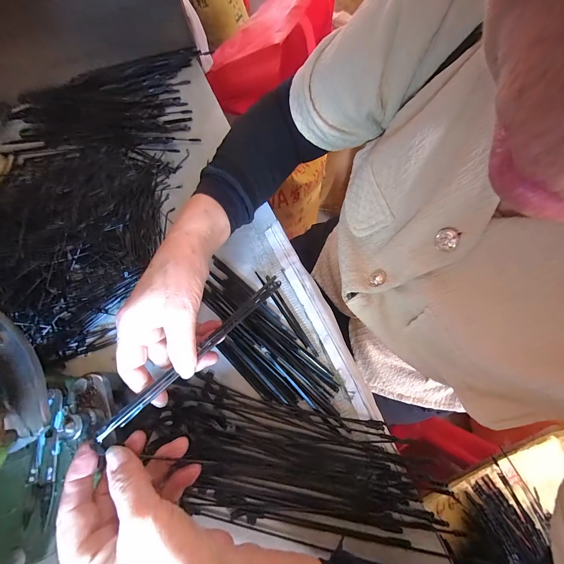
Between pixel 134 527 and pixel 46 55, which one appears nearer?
pixel 134 527

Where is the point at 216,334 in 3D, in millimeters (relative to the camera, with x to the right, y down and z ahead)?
(-58, 46, 236)

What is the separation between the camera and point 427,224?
0.668 ft

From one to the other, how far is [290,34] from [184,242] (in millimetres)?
585

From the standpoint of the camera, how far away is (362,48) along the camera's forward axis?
208 millimetres

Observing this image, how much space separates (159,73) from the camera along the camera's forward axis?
1.338 feet

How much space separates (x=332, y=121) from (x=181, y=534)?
341 millimetres

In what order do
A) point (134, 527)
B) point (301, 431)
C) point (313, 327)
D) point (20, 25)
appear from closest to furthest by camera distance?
point (134, 527) → point (301, 431) → point (313, 327) → point (20, 25)

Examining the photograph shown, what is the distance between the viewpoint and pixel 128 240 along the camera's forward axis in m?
0.309

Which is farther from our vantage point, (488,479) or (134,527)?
(488,479)

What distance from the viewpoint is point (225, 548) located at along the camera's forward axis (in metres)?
0.157

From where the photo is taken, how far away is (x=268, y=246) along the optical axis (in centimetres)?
30.9

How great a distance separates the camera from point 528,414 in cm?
18.0

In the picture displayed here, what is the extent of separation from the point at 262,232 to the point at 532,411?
0.276 meters

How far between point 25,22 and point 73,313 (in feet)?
1.257

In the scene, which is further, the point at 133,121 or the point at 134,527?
the point at 133,121

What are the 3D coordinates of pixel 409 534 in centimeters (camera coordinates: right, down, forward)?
(10.1, 19.9, 21.1)

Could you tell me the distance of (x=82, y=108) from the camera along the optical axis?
15.09 inches

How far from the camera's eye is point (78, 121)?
0.378m

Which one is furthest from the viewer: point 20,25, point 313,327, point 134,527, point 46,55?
point 46,55

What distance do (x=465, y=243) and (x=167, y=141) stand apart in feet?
1.207

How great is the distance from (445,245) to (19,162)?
20.36 inches

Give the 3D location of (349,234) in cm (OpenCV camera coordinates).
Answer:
(7.4, -5.2, 29.4)
